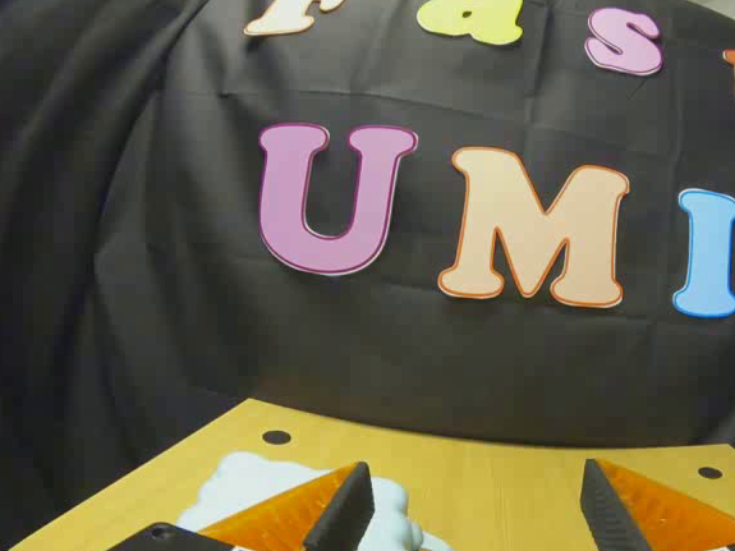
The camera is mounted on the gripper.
**Question:** How much distance separates the camera from the wooden table located at (509, 501) in cm?
**Answer:** 51.7 cm

**Question:** i need the depth for the black cloth wall located at (458, 359)
I need it in cm.
**Answer:** 69.4 cm

**Question:** At what distance from the camera does the point at (431, 143) appear in cm?
**Answer:** 68.6 cm

**Question:** Estimate the distance between the camera and the point at (465, 78). I need it in cm.
**Answer:** 67.7 cm

**Question:** I want to know how far the point at (502, 330) is from the camera. I need it in cm.
**Answer:** 66.6 cm

**Question:** Tell which is farther away: the point at (586, 403) or the point at (312, 427).
**Answer:** the point at (312, 427)

**Question:** Checking: how far is the wooden table located at (509, 501) from the black cloth wall located at (458, 359) in cm?
**Answer:** 29.5 cm

